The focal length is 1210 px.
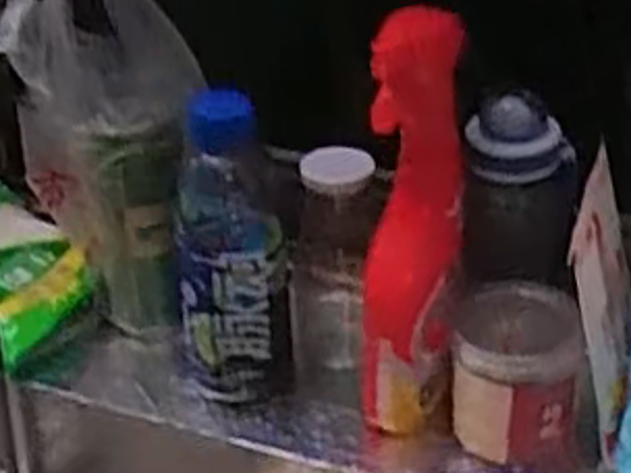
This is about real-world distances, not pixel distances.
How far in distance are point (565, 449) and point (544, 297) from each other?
96 millimetres

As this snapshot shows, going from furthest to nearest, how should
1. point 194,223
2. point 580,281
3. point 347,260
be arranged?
point 347,260 > point 194,223 > point 580,281

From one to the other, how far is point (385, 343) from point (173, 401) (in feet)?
0.529

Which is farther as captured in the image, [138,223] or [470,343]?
[138,223]

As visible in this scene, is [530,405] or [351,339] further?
[351,339]

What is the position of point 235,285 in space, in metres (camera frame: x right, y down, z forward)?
(-0.050, 0.031, 0.775)

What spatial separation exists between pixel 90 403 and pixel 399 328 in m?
0.228

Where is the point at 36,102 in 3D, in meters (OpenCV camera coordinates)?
(-0.181, -0.087, 0.801)

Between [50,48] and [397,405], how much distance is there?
12.56 inches

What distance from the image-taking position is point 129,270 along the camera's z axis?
2.863 feet

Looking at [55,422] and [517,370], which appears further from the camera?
[55,422]

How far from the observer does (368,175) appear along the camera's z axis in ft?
2.559

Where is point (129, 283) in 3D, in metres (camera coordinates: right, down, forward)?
(-0.133, 0.033, 0.881)

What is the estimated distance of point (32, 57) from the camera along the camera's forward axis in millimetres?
800

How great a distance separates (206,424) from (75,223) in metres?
0.181

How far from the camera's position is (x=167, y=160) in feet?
2.697

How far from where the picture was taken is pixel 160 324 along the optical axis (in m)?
0.885

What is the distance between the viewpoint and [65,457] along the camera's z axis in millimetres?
860

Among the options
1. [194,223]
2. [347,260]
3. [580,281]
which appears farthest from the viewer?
[347,260]

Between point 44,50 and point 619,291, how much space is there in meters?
0.401

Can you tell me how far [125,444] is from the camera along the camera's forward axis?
0.835 meters

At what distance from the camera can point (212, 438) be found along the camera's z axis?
0.796 m

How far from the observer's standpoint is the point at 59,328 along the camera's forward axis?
0.892 metres
